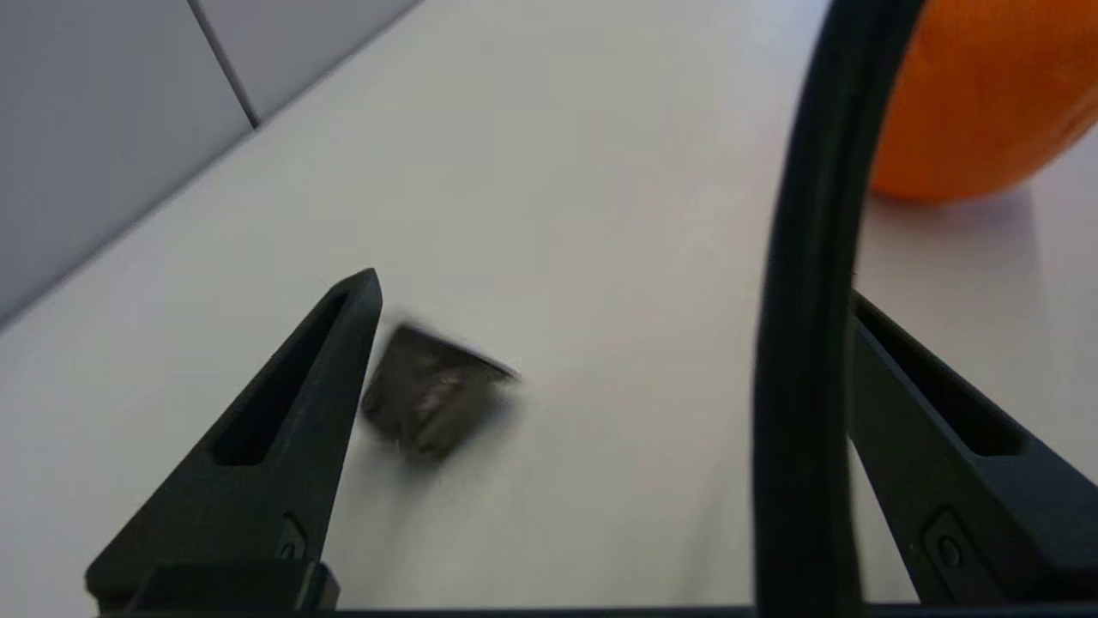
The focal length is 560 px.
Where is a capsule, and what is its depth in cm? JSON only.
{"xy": [432, 396], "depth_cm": 13.4}
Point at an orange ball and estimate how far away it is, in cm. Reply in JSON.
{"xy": [986, 93], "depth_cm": 14.4}
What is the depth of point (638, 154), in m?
0.21
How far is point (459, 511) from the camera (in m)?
0.13
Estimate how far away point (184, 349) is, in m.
0.16
